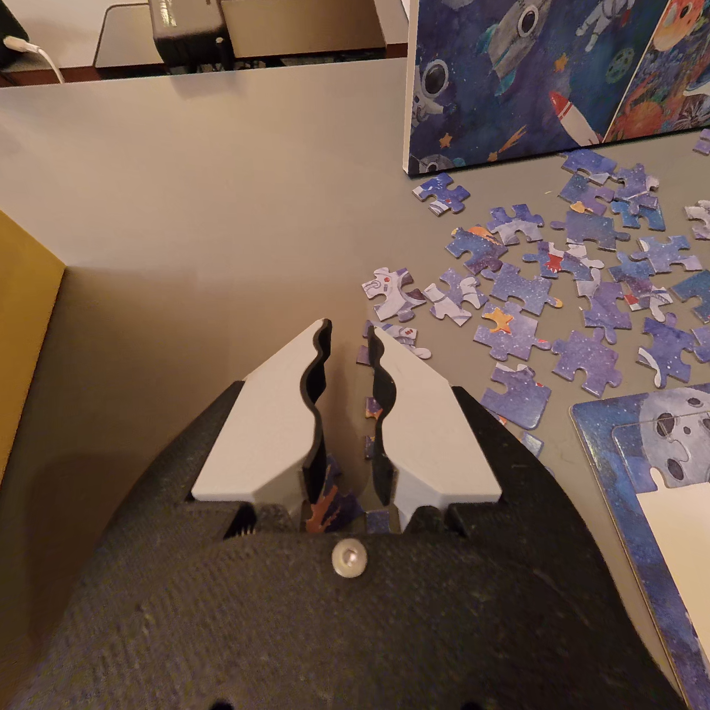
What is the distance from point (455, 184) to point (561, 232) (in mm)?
79

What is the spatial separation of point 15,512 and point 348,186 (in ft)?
0.848

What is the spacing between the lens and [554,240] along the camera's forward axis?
19.7 centimetres

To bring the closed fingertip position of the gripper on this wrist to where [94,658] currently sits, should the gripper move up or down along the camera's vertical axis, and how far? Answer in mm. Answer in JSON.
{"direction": "down", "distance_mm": 56}

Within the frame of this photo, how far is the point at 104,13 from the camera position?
0.928 feet

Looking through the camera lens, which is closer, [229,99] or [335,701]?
[335,701]

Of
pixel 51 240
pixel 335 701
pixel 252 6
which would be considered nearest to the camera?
pixel 335 701

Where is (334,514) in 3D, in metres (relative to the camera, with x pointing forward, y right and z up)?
(0.141, -0.010, -0.076)

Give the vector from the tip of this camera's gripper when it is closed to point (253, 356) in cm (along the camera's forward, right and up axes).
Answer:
(1.5, -5.7, -1.5)

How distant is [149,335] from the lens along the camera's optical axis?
0.563 feet

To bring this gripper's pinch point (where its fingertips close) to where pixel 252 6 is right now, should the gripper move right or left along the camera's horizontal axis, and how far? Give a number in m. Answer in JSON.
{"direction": "left", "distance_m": 0.100}

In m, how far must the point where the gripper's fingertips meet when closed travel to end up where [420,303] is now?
0.050

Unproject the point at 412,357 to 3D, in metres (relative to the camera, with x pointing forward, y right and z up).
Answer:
(0.108, 0.021, -0.001)

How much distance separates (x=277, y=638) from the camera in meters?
0.042

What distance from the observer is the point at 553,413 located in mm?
158

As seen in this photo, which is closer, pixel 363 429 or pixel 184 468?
pixel 184 468

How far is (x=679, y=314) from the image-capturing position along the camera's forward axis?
7.02 inches

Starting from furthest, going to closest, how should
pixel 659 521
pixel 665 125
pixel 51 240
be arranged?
pixel 665 125 > pixel 51 240 > pixel 659 521

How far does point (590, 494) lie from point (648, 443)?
43 millimetres

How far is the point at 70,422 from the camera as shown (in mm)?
155

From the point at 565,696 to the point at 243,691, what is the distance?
4.1 cm

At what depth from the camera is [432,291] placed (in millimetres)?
182

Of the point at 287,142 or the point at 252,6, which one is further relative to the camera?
the point at 252,6

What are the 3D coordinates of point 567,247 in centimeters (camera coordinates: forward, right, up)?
(19.5, 13.9, 7.1)

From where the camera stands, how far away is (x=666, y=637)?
0.411ft

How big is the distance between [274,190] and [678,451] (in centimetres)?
28.0

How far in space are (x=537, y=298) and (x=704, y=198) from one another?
155mm
